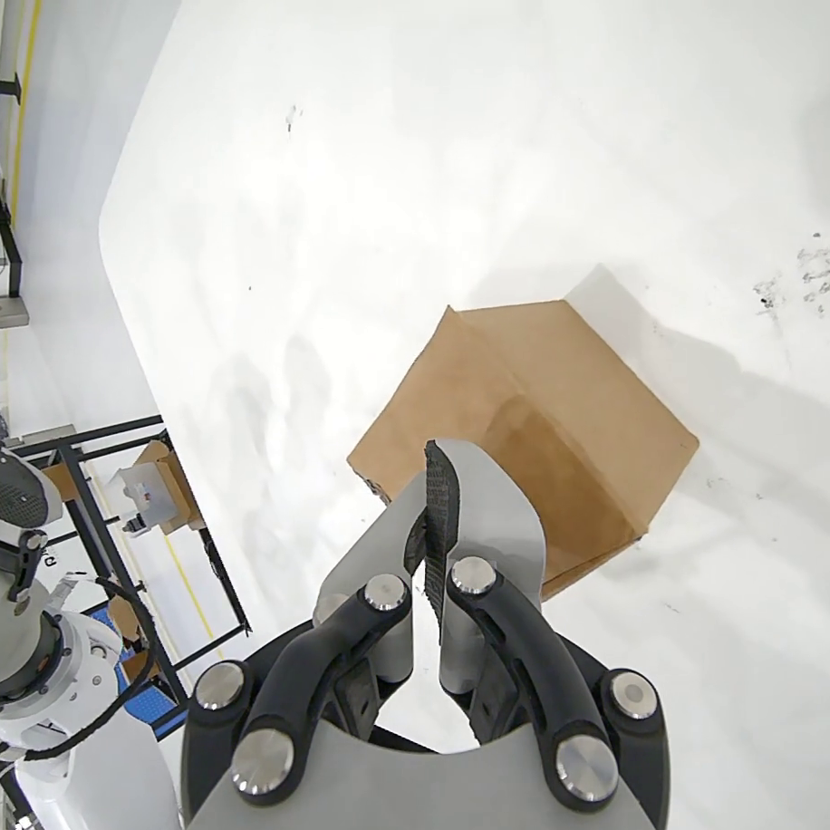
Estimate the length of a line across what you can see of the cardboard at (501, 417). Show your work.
True size ≈ 8.5 cm
Endpoints: (415, 360), (651, 518)
Size in the image = √((651 − 415)² + (518 − 360)²) = 284 px
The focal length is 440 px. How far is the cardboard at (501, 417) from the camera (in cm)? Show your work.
Distance = focal length × true size / size in the image = 440 × 8.5 / 284 = 13.2 cm
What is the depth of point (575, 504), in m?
0.118
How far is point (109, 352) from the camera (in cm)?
256.0
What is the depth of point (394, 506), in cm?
11.1
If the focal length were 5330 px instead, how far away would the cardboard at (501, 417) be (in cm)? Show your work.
Distance = focal length × true size / size in the image = 5330 × 8.5 / 284 = 159.5 cm
